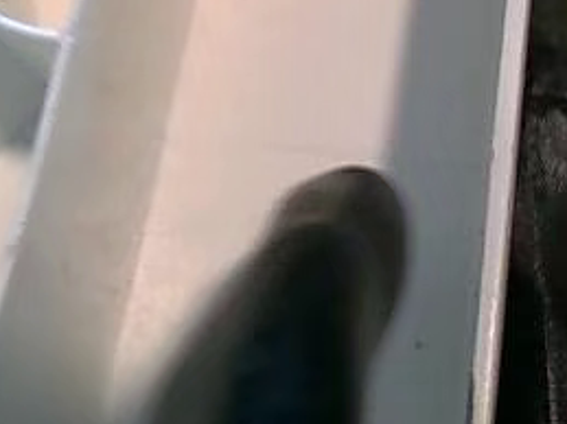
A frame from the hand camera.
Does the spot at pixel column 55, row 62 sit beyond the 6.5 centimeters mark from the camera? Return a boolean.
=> True
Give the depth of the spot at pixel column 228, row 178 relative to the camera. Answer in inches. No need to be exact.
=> 5 inches.
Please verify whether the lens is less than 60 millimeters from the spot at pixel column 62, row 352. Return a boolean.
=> False
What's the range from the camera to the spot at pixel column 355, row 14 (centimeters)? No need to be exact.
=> 14 centimeters.
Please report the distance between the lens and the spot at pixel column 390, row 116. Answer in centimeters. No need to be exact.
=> 12 centimeters.
